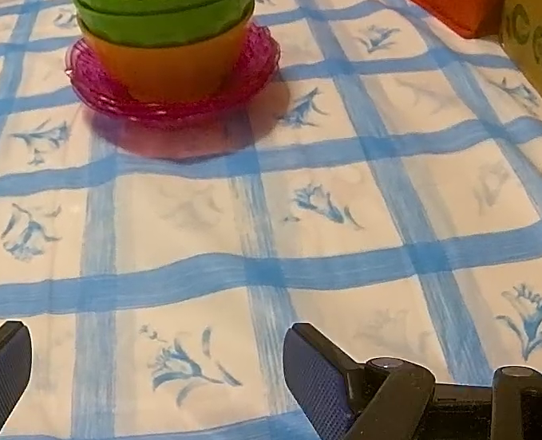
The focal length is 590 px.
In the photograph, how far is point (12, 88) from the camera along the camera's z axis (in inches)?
21.51

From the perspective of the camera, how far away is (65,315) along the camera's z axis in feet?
1.18

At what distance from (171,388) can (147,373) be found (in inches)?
0.71

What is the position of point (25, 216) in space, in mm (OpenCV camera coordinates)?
(-183, -2, 421)

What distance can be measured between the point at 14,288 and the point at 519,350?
1.079ft

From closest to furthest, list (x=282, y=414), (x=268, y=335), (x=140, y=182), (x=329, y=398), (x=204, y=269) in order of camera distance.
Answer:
1. (x=329, y=398)
2. (x=282, y=414)
3. (x=268, y=335)
4. (x=204, y=269)
5. (x=140, y=182)

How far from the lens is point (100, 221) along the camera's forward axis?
0.42 meters

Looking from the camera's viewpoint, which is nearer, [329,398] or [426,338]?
[329,398]

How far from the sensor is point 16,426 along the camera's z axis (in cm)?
30.3

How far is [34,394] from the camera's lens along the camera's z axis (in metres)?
0.32

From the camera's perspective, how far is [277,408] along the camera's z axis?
31.4 centimetres

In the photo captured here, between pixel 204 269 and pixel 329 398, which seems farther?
pixel 204 269

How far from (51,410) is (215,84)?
11.30 inches

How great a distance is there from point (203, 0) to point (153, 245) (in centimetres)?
17.8

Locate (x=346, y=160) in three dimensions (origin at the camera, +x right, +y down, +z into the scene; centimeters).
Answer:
(5.9, -4.5, 46.3)

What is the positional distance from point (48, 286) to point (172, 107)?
168mm

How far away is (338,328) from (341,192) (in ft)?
0.39

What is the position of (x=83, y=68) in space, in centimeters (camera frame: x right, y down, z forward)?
(-16.1, -13.2, 49.0)

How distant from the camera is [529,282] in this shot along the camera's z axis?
37.8 centimetres

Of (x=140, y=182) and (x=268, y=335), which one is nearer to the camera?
(x=268, y=335)

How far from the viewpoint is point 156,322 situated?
0.36 m

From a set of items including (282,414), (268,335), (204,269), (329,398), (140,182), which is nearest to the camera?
(329,398)

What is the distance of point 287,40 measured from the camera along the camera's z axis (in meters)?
0.60
